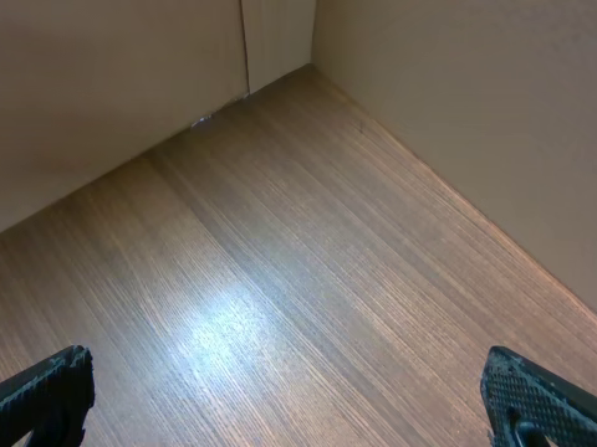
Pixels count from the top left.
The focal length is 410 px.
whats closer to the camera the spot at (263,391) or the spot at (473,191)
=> the spot at (263,391)
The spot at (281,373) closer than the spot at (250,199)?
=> yes
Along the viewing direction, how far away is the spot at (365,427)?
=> approximately 38.4 centimeters
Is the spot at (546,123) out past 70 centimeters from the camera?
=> no
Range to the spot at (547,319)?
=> approximately 43.9 centimeters
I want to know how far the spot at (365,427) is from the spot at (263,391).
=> approximately 10.4 centimeters
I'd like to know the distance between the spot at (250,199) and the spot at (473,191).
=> approximately 27.4 centimeters
